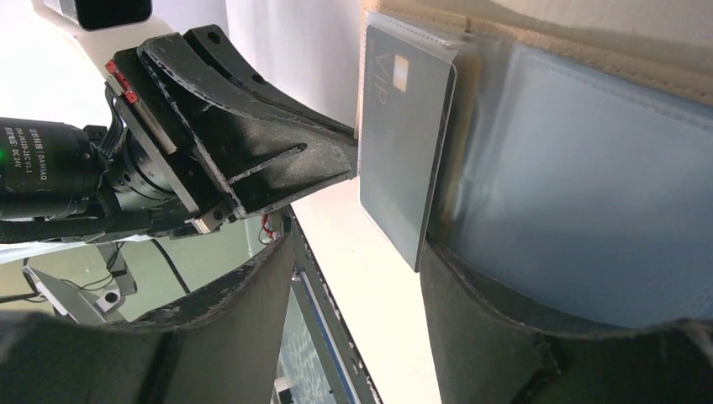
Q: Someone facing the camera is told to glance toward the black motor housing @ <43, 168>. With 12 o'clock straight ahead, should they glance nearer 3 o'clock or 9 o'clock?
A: 3 o'clock
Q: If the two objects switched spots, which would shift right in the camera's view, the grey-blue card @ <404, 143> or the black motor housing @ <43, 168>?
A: the black motor housing
